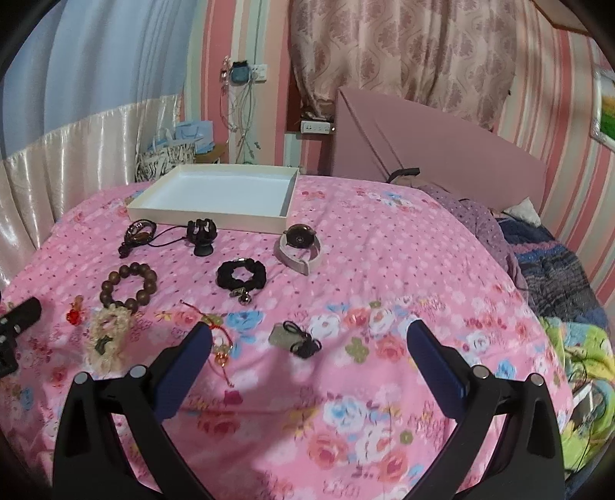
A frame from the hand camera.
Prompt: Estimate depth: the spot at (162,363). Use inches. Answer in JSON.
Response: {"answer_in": 2.7}

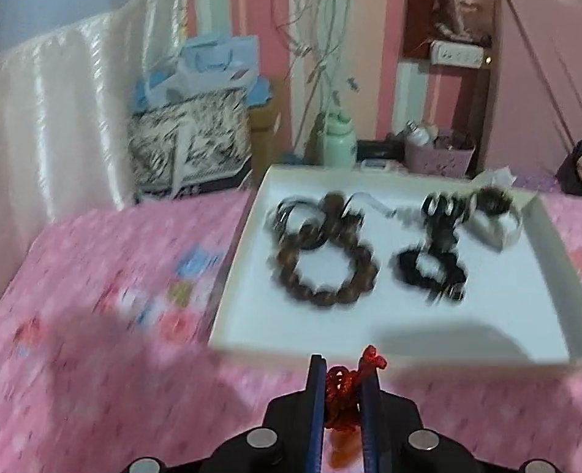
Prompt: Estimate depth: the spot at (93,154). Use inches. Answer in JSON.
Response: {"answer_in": 18.4}

